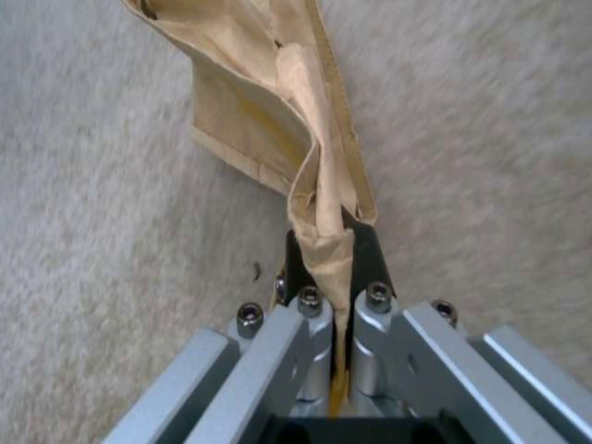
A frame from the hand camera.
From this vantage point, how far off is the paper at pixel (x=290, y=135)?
12.8 cm
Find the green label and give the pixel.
The camera can't see the green label from here.
